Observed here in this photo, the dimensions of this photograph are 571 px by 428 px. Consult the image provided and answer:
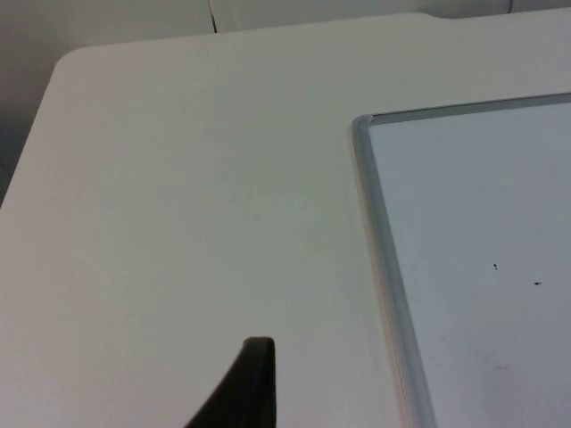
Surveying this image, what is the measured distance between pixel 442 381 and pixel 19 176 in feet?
1.499

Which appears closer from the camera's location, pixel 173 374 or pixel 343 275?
pixel 173 374

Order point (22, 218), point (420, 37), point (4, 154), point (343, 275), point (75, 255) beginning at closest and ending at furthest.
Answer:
1. point (343, 275)
2. point (75, 255)
3. point (22, 218)
4. point (420, 37)
5. point (4, 154)

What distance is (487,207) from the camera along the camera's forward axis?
0.492 m

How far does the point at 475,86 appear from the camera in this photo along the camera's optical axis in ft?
1.987

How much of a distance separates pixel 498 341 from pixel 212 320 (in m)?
0.218

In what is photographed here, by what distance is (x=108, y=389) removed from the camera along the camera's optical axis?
407mm

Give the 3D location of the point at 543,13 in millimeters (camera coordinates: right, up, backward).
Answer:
(318, 262, -689)

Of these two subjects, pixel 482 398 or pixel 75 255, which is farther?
pixel 75 255

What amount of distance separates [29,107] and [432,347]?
678 millimetres

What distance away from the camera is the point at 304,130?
58.3 centimetres

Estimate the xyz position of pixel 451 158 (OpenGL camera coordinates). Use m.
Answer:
(0.158, 0.064, -0.536)

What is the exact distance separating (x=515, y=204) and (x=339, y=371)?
0.739 feet

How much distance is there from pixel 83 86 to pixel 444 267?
1.577 ft

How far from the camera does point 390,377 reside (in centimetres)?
39.7

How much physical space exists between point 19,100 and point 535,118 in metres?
0.685

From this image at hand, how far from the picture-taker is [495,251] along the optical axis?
1.510ft

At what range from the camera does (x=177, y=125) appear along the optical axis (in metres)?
0.606

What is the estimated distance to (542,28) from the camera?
0.667m

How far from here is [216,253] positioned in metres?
0.483

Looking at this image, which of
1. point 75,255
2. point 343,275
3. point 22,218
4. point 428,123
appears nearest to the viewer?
point 343,275

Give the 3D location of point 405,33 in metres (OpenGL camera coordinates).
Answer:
(0.145, 0.237, -0.687)

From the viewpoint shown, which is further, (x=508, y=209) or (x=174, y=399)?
(x=508, y=209)
